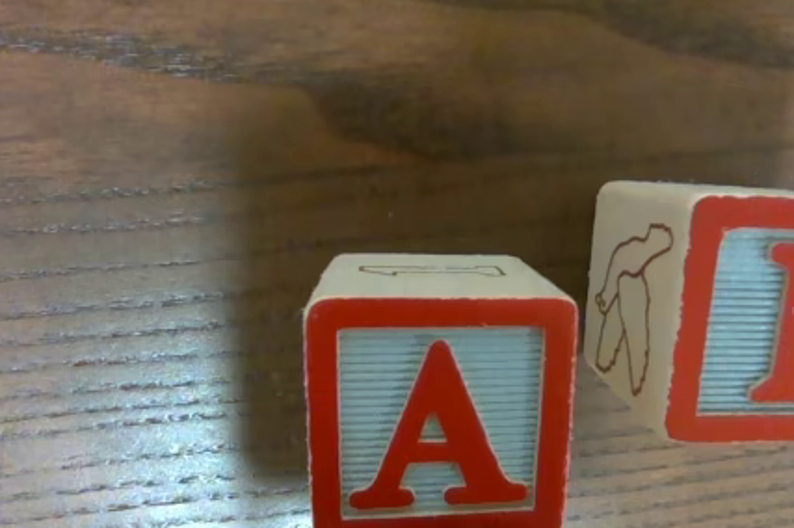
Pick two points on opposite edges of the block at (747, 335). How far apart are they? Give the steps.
Actual size ≈ 3.0 cm
Edges: (738, 439), (762, 189)
Apparent size = √((762 - 738)² + (439 - 189)²) = 251 px
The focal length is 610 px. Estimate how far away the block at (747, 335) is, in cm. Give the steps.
Depth = focal length × actual size / apparent size = 610 × 3.0 / 251 = 7.3 cm
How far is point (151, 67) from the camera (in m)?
0.08
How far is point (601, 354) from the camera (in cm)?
9.2
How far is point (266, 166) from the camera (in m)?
0.09
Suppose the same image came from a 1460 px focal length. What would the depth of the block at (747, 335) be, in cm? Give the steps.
Depth = focal length × actual size / apparent size = 1460 × 3.0 / 251 = 17.5 cm
